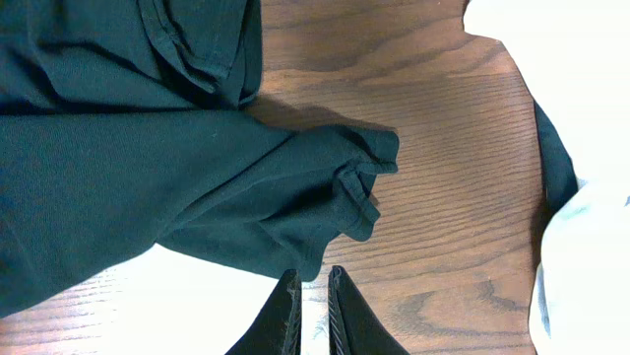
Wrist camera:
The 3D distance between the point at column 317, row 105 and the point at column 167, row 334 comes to 215 mm.
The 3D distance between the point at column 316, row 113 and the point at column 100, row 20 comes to 164 mm.
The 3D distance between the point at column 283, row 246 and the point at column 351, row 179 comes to 73 mm.
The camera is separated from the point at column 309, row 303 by 263 mm.
